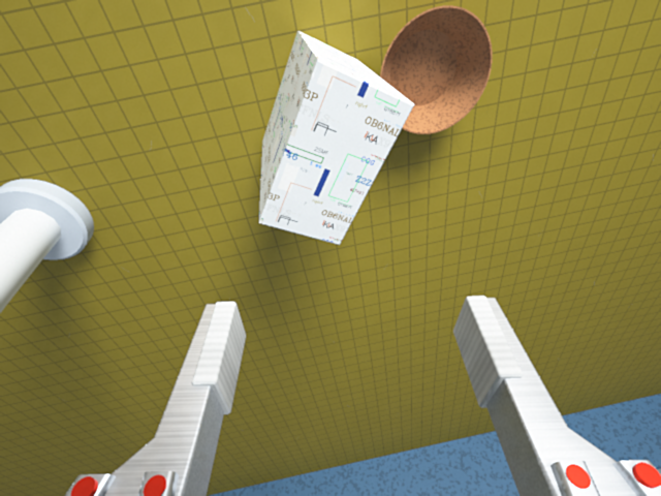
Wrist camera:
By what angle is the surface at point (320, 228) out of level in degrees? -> Approximately 0°.
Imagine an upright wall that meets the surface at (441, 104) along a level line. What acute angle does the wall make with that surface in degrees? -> Approximately 31°.
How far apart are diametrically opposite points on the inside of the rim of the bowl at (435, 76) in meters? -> Approximately 0.099 m.
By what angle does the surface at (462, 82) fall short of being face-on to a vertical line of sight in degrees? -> Approximately 59°.
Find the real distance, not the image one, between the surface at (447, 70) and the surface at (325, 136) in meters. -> Approximately 0.206 m.
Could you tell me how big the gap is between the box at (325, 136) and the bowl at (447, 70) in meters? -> Approximately 0.013 m.
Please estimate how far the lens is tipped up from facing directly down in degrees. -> Approximately 38°.
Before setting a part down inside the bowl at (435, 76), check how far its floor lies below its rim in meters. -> Approximately 0.030 m.
